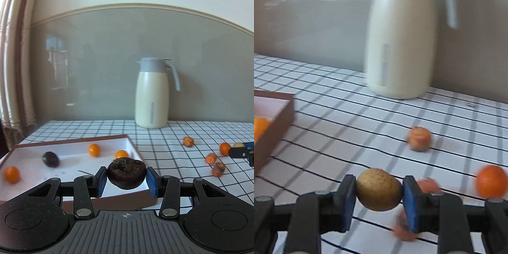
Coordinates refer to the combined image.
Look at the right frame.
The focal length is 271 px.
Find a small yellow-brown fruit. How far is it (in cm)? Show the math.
Pixel: (379, 189)
Edge pixels: (379, 168), (379, 211)
Size in the image = 211 - 168 = 43 px
True size: about 2.3 cm
Depth = focal length * true size / size in the image = 271 * 2.3 / 43 = 14.5 cm
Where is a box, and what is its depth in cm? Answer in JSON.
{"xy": [266, 140], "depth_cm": 31.9}
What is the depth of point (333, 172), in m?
0.323
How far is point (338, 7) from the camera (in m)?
0.623
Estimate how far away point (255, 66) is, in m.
0.647
